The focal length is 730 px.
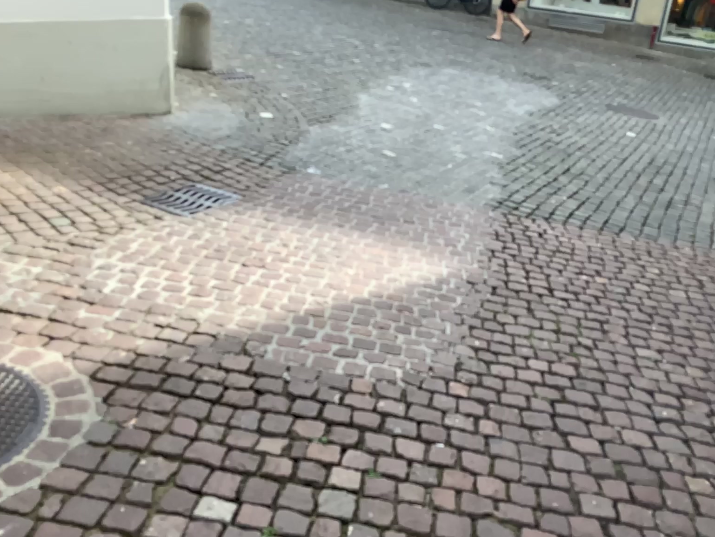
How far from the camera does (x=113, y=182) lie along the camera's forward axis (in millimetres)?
4444

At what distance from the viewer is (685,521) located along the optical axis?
86.0 inches

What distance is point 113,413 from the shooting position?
231cm

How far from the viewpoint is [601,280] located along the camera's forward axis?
4.05 meters

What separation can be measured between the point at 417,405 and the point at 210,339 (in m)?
0.84

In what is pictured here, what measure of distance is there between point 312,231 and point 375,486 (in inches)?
86.1

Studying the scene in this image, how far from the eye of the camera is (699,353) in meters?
3.32

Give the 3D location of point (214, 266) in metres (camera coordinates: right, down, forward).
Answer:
(-0.68, -0.01, 3.49)

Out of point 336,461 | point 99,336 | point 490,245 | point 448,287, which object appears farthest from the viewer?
point 490,245

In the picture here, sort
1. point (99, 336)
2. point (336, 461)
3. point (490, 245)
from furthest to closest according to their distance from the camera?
point (490, 245), point (99, 336), point (336, 461)

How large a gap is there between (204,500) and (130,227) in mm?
2138

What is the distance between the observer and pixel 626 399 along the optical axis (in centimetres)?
283

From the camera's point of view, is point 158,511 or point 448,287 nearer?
point 158,511

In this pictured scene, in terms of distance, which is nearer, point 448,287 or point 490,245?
point 448,287

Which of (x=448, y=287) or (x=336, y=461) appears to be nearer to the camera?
(x=336, y=461)

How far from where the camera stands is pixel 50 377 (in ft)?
8.00

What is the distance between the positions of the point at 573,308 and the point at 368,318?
1115 millimetres

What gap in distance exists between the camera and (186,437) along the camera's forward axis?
2.24m

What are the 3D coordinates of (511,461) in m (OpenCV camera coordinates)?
(0.49, 0.62, 2.36)

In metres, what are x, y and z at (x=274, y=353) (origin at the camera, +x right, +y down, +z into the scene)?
(-0.32, 0.33, 2.80)

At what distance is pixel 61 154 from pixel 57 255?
175cm

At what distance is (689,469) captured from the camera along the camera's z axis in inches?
96.2

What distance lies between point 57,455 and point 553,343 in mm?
2070
